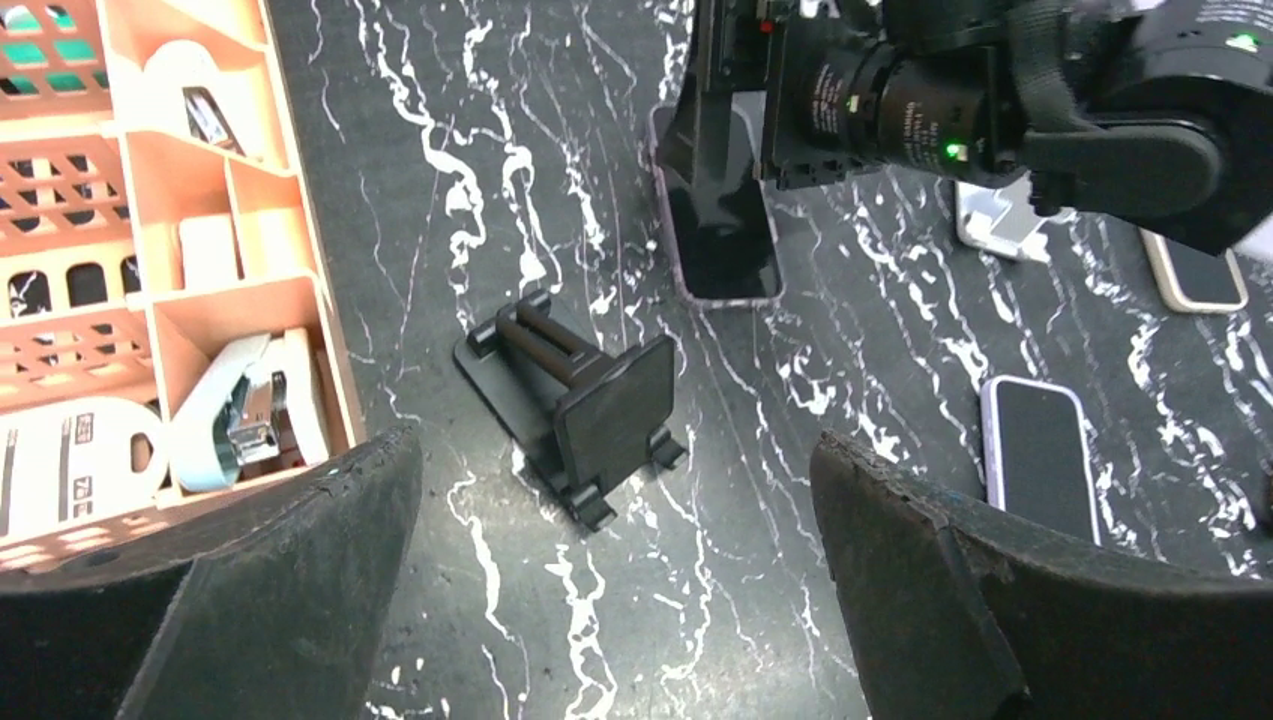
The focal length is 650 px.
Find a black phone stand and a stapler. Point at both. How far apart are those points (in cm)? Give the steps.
Black phone stand: at (577, 401), depth ≈ 27.3 cm
Stapler: at (258, 383), depth ≈ 27.6 cm
Difference across the image ≈ 13.7 cm
Depth difference = 27.6 - 27.3 = 0.3 cm
Distance = √(difference across the image² + depth difference²) = √(13.7² + 0.3²) = 13.7 cm
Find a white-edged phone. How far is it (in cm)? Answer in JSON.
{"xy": [1041, 488], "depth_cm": 42.4}
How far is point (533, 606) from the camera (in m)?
0.338
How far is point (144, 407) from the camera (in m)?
0.311
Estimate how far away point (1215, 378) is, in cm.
51.4
